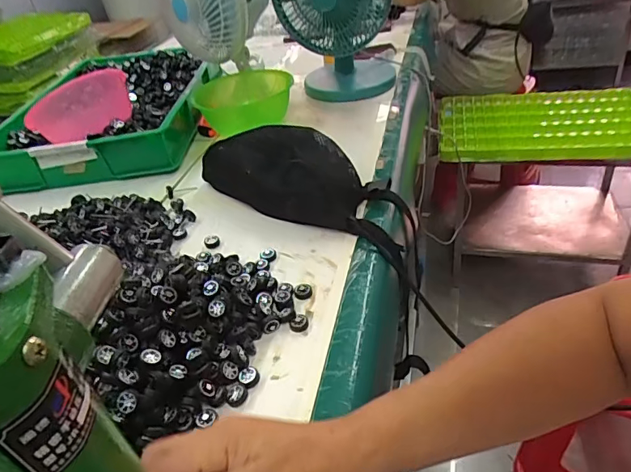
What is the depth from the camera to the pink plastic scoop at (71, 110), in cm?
84.4
